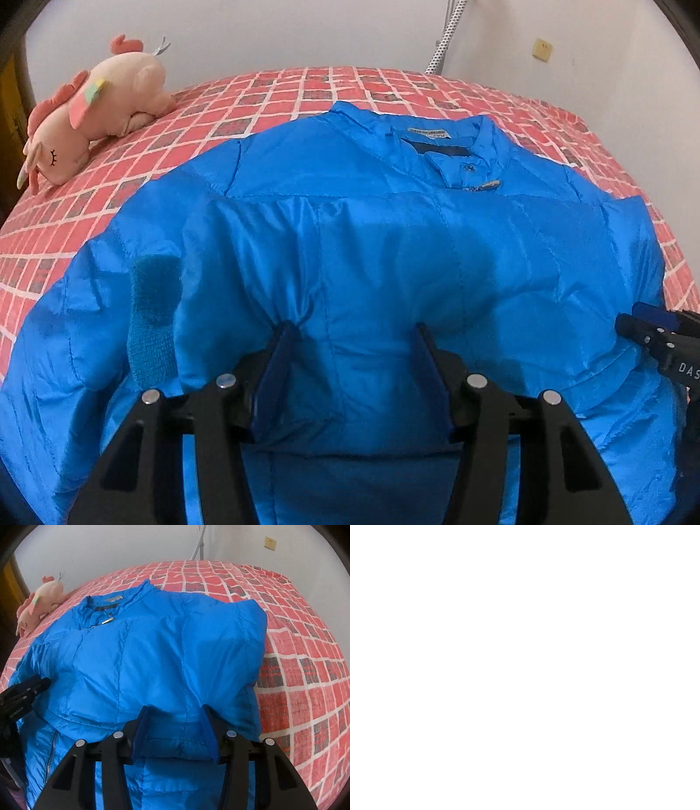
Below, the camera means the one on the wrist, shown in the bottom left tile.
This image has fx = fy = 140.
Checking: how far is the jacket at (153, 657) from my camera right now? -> Depth: 11.9cm.
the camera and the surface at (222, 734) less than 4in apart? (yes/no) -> yes
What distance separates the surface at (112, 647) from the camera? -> Approximately 12.2cm.
